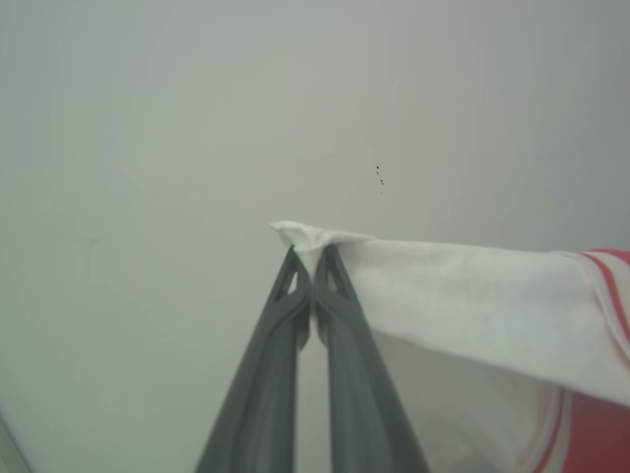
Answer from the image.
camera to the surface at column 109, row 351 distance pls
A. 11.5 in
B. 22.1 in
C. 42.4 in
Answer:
B. 22.1 in
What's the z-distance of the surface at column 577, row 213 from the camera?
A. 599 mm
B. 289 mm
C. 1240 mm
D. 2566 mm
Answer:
A. 599 mm
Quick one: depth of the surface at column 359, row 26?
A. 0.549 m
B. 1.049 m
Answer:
A. 0.549 m
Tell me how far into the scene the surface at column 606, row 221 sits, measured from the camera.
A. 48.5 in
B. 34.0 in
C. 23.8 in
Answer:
C. 23.8 in
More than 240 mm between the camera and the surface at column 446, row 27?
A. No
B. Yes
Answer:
B. Yes
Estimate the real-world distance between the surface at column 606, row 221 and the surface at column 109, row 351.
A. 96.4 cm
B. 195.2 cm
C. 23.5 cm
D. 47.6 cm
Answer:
A. 96.4 cm
